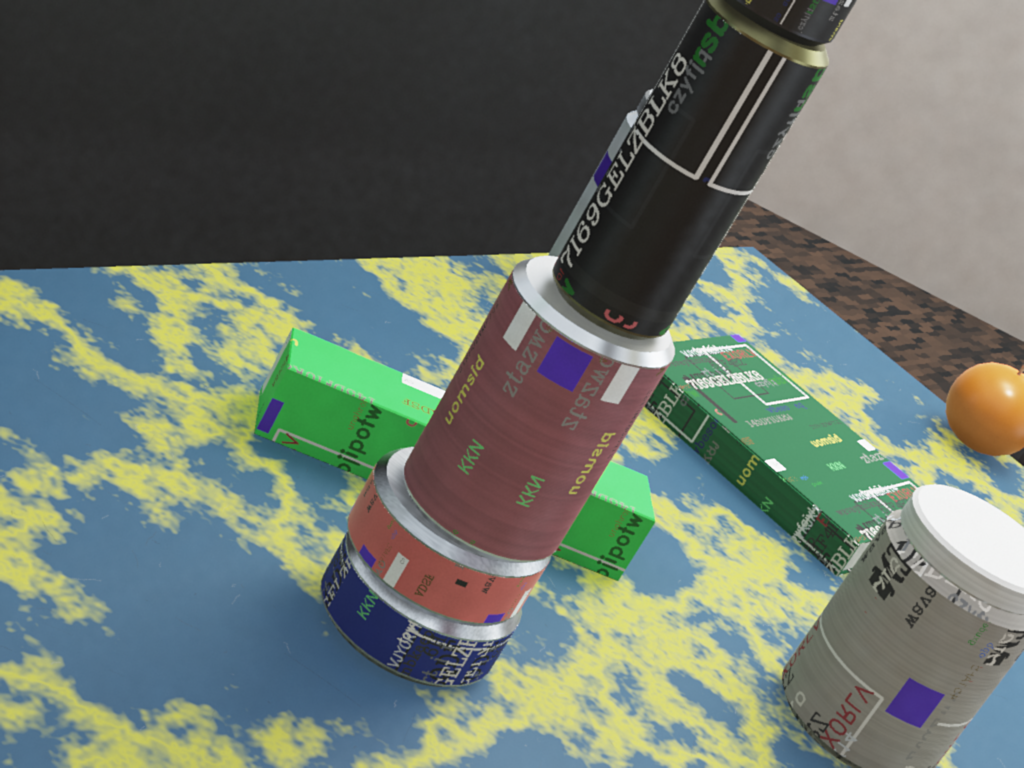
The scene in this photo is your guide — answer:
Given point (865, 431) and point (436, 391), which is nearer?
point (436, 391)

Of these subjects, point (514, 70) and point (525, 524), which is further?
point (514, 70)

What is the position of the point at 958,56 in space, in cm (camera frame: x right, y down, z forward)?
(96.4, -70.7, 439.7)

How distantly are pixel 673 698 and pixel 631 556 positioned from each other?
8.8cm

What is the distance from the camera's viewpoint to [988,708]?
1105mm

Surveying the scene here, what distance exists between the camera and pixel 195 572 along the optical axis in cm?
85.8

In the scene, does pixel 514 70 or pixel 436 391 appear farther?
pixel 514 70

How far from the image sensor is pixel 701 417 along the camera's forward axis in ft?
3.926

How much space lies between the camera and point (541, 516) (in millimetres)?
829

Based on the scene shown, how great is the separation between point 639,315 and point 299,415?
9.28 inches

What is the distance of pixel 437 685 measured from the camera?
2.844ft

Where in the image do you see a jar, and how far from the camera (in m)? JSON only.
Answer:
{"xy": [913, 634], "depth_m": 0.947}

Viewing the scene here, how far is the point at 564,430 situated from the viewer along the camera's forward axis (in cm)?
80.7

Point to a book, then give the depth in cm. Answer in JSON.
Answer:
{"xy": [779, 447], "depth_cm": 120.1}

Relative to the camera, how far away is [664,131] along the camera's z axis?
76.8 cm

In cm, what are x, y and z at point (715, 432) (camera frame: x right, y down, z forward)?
(11.9, 2.8, 119.2)

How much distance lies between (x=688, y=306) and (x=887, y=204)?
3.257 m

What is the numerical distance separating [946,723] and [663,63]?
2.503 ft

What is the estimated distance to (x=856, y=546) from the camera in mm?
1143
